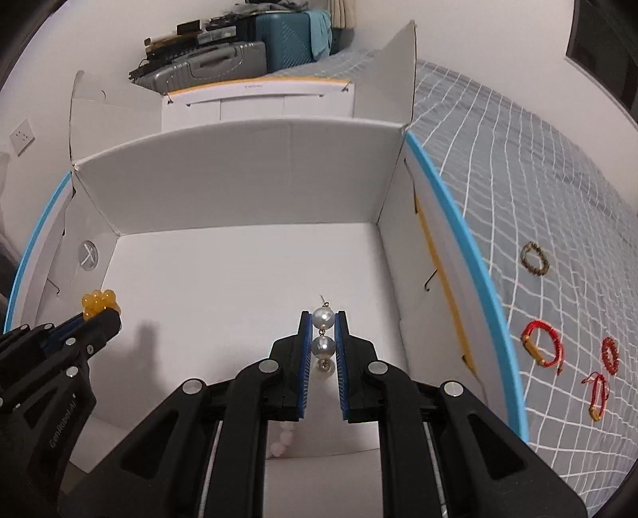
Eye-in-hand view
pixel (249, 273)–the open white cardboard box at (247, 191) distance: 7.8 cm
larger camera distance pixel (278, 199) or pixel (246, 173): pixel (278, 199)
the open white cardboard box at (247, 191) z distance from camera: 21.8 cm
pixel (192, 153) depth value: 17.3 cm
estimated depth of pixel (232, 246): 24.1 cm
pixel (249, 273) depth from viewpoint: 22.6 cm
distance between pixel (192, 153) and pixel (278, 199): 9.4 cm
range pixel (246, 173) to pixel (232, 246): 7.9 cm
